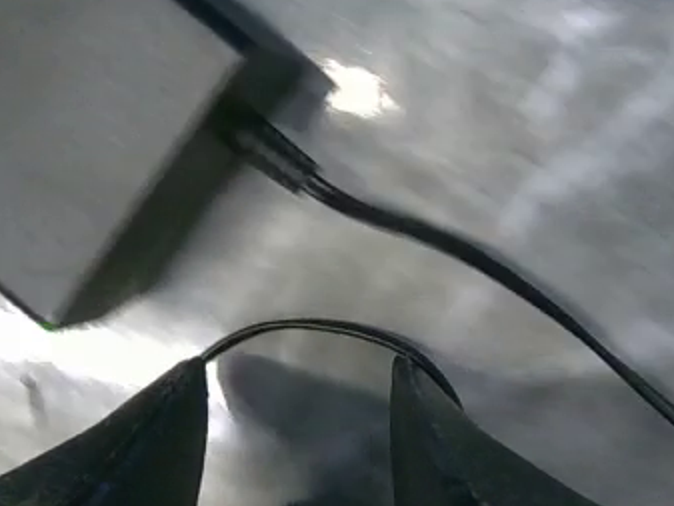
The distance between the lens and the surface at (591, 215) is 14.3 centimeters.
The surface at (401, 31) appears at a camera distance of 14.5 centimeters.
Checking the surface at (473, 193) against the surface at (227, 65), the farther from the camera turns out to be the surface at (473, 193).
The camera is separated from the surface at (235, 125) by 13.2 centimeters.
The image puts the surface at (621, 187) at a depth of 14.1 centimeters.
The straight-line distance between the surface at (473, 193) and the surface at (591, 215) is 2.1 centimeters.
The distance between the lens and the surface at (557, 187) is 14.3 centimeters.
